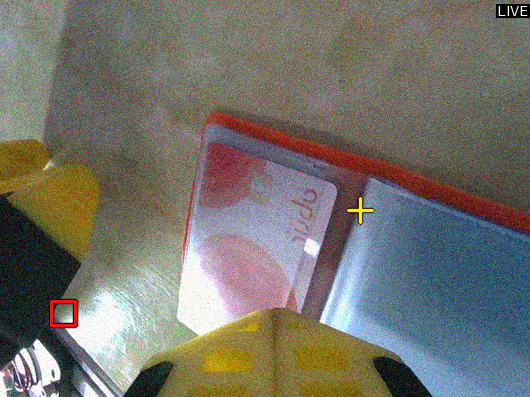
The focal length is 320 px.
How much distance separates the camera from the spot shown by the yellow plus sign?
Roughly 0.102 m.
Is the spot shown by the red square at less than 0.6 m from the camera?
Yes.
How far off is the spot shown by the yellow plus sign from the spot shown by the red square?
roughly 0.252 m
